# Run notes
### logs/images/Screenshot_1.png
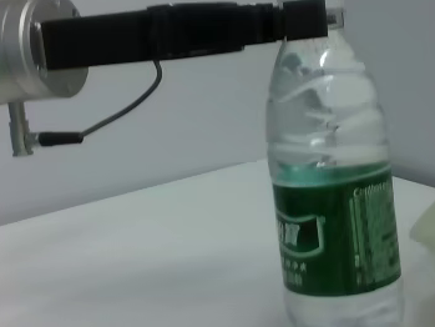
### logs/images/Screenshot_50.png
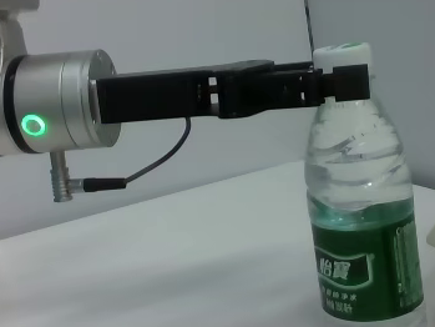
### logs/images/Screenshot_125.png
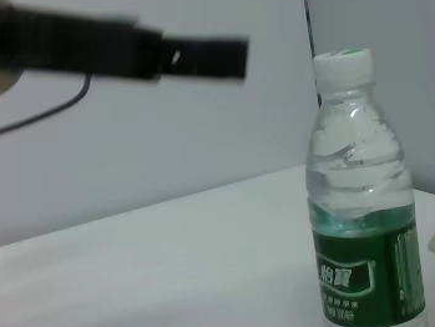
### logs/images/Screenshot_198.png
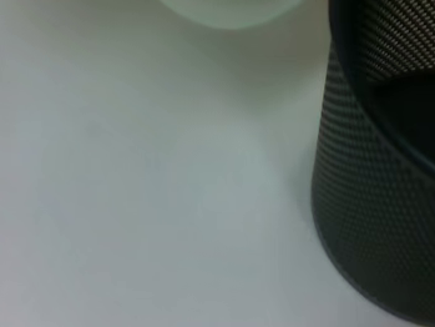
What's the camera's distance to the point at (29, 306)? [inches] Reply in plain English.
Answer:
8.8 in, roughly.
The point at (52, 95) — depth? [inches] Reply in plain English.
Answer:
I'd estimate 9.8 in.
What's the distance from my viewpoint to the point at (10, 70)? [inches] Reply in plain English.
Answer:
I'd say 10.0 in.
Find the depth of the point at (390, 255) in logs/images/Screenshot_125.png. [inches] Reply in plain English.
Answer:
Close to 15.9 in.
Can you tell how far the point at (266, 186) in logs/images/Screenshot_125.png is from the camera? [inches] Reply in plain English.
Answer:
Looks like 33.9 in.
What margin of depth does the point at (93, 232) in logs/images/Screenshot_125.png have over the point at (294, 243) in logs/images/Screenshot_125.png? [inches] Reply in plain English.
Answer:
Roughly 5.3 in.
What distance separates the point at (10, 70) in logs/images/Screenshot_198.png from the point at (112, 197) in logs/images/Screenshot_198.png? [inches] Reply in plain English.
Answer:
Around 2.3 in, point to point.
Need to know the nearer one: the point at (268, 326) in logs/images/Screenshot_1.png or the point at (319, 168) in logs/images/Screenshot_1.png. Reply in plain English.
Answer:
Should be the point at (319, 168) in logs/images/Screenshot_1.png.
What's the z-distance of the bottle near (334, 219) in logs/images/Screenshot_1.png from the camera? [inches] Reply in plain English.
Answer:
Close to 14.1 in.
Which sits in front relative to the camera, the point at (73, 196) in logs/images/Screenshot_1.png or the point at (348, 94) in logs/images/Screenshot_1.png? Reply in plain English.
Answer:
The point at (348, 94) in logs/images/Screenshot_1.png is closer.
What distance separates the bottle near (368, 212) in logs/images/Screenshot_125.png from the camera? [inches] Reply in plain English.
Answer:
It's 15.8 in away.
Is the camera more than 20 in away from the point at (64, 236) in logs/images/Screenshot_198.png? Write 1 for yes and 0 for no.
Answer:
0
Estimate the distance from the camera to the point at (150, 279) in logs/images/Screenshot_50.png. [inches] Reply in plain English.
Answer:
Roughly 24.4 in from the viewpoint.
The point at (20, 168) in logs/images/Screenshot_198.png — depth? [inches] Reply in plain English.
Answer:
Roughly 9.4 in from the viewpoint.
